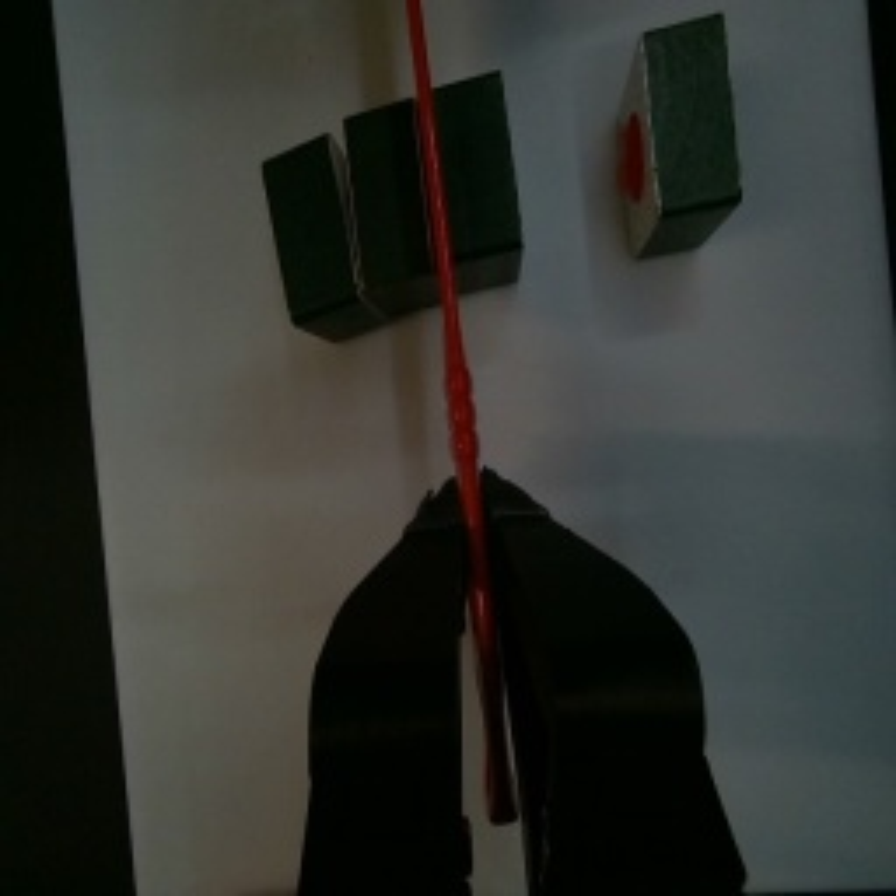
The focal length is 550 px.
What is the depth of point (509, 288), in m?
0.18
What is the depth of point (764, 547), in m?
0.17
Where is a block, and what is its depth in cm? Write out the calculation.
Pixel: (306, 183)
Edges: (278, 250), (350, 234)
Size in pixels = √((350 − 278)² + (250 − 234)²) = 74 px
Physical size ≈ 2.1 cm
Distance from the camera = focal length × physical size / size in pixels = 550 × 2.1 / 74 = 15.6 cm
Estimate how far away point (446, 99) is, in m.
0.14
